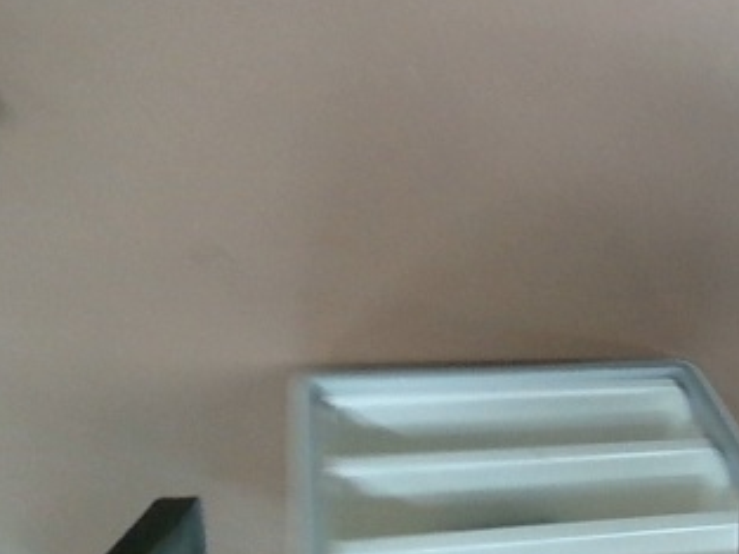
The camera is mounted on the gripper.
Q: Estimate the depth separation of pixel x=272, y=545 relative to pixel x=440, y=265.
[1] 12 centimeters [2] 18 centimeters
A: 1
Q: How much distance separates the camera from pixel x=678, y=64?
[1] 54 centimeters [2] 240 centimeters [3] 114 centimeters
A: 1
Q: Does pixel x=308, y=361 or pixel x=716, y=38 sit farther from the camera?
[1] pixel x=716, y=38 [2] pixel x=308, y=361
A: 2
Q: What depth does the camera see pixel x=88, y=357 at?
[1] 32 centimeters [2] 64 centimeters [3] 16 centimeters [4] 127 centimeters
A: 2
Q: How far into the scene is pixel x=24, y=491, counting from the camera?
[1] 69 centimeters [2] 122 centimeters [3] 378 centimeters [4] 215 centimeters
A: 1
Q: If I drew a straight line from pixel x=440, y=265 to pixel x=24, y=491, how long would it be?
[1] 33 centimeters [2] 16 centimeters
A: 1
